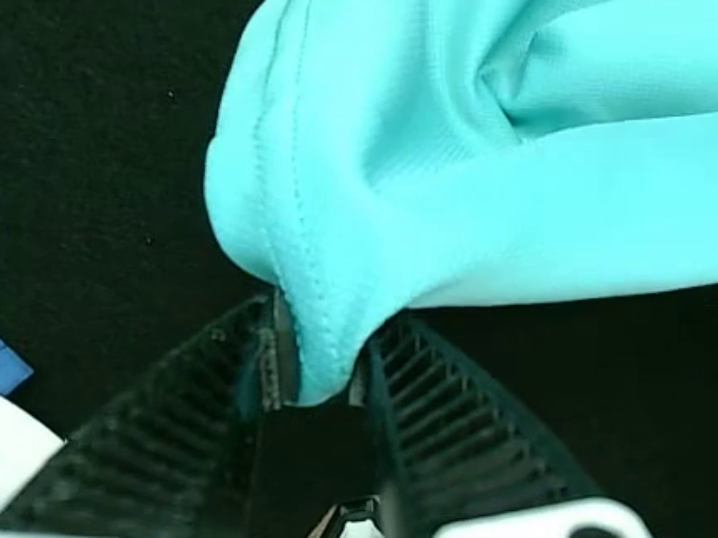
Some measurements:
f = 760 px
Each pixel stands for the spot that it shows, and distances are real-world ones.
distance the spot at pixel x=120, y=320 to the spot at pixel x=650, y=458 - 20 centimetres
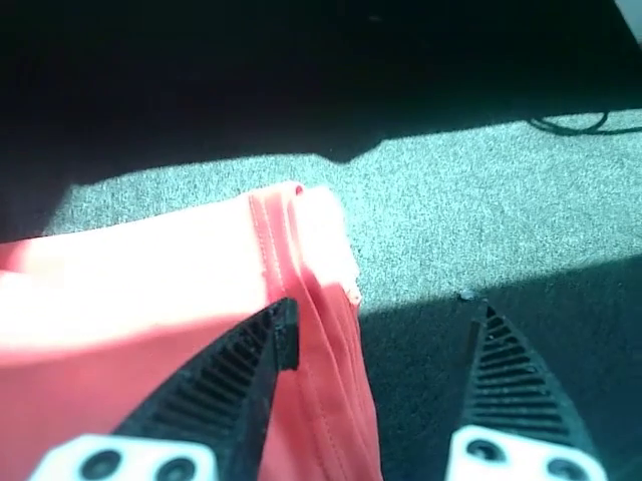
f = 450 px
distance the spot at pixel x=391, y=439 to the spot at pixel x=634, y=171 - 20 centimetres
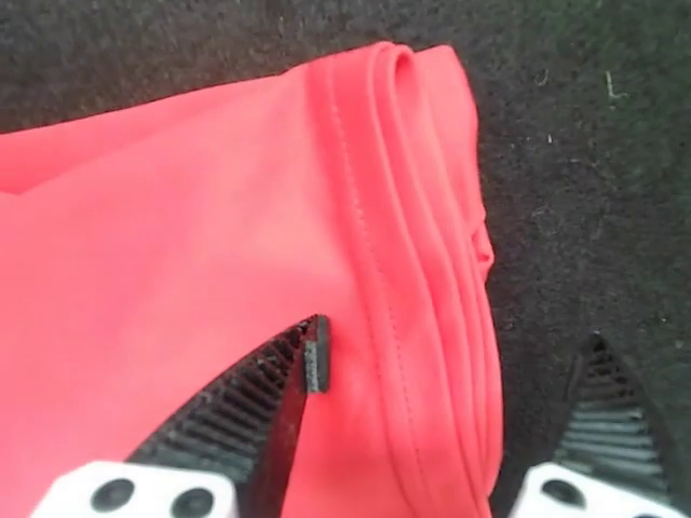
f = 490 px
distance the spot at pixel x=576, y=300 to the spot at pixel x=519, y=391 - 3 centimetres
